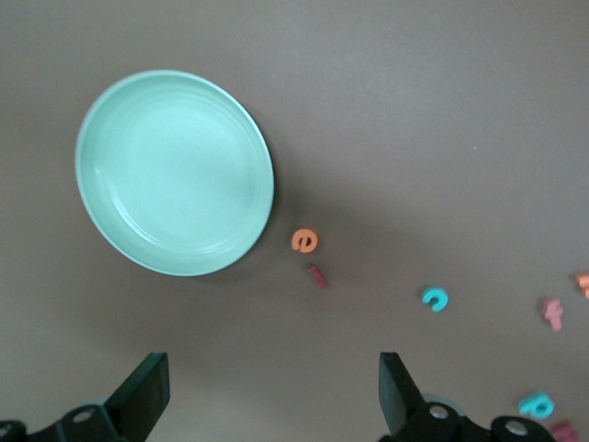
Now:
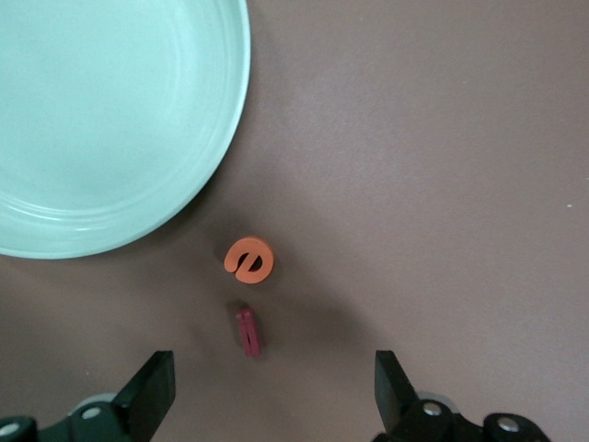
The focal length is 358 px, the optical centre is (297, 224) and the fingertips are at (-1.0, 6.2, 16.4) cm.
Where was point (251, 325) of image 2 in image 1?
[317, 273]
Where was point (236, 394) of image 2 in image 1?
[321, 310]
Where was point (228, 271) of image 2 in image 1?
[295, 249]
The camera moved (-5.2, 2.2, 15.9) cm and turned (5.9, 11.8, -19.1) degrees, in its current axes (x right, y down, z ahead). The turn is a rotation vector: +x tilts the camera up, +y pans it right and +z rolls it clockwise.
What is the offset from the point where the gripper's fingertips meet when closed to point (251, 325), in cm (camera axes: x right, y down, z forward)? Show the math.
Match in image 1: (317, 273)
Lens distortion: small
Corrected for the turn = (317, 273) rotated by (-5.9, -11.8, 19.1) degrees = (220, 303)
Parallax in x = 220 − 251 = -31 px
Pixels from centre = 220 − 297 = -77 px
Depth = (focal length × move right − pixels from centre × move ahead) / parallax = (358 × (-5.2) − (-77) × 15.9) / (-31) = (-1861.6 − (-1224.3)) / (-31) = -637.3 / (-31) = 20.6 cm
Right of the camera = (x − centre x) × depth / focal length = (251 − 297) × 20.6 / 358 = -2.6 cm
Down from the camera = (y − centre y) × depth / focal length = (325 − 224) × 20.6 / 358 = 5.8 cm
From the fingertips = (right, down, depth) − fingertips = (-2.6, 5.8, 20.6) − (-1.0, 6.2, 16.4) = (-1.6, -0.4, 4.2) cm
Is that point where the fingertips would close? no
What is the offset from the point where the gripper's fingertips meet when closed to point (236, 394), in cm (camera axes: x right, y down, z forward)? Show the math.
Match in image 1: (321, 310)
Lens distortion: small
Corrected for the turn = (321, 310) rotated by (-5.9, -11.8, 19.1) degrees = (210, 342)
Parallax in y = 342 − 394 = -52 px
Pixels from centre = 342 − 224 = 118 px
Depth = (focal length × move down − pixels from centre × move ahead) / parallax = (358 × 2.2 − 118 × 15.9) / (-52) = (787.6 − 1876.2) / (-52) = -1088.6 / (-52) = 20.9 cm
Right of the camera = (x − centre x) × depth / focal length = (236 − 297) × 20.9 / 358 = -3.6 cm
Down from the camera = (y − centre y) × depth / focal length = (394 − 224) × 20.9 / 358 = 9.9 cm
From the fingertips = (right, down, depth) − fingertips = (-3.6, 9.9, 20.9) − (-1.0, 6.2, 16.4) = (-2.6, 3.7, 4.5) cm
Is that point where the fingertips would close? no
